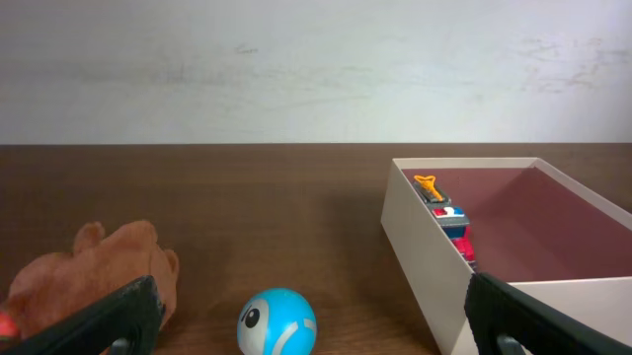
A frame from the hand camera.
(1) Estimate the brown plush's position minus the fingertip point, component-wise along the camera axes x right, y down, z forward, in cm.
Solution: (-17.5, 3.8, 12.7)
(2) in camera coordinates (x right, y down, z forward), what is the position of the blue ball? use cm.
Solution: (-2.7, 9.7, 21.9)
